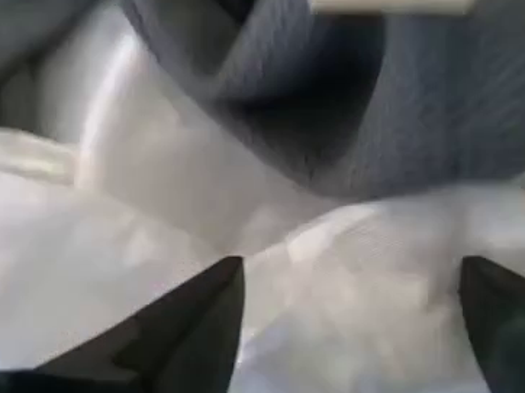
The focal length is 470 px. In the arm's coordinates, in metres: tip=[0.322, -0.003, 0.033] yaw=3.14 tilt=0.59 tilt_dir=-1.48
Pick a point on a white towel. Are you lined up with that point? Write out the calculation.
White towel: at (23, 225)
Going straight down, the gripper lands at: (358, 280)
Gap right in the picture: about -0.081 m
Gap up in the picture: about 0.014 m
Picture right, in the arm's axes = (cos(yaw), sin(yaw)) = (cos(3.14), sin(3.14)) = (-1.000, 0.002)
Picture up, in the arm's axes = (-sin(yaw), cos(yaw)) = (-0.002, -1.000)
Move = gap right * picture right + gap up * picture up = -0.081 * (-1.000, 0.002) + 0.014 * (-0.002, -1.000) = (0.081, -0.014) m
New position = tip + move = (0.322, -0.003) + (0.081, -0.014) = (0.403, -0.017) m
Length of the move = sqrt(0.081^2 + (-0.014)^2) = 0.082 m
Lined up (within 0.02 m)? 0.082 >= 0.02, so no
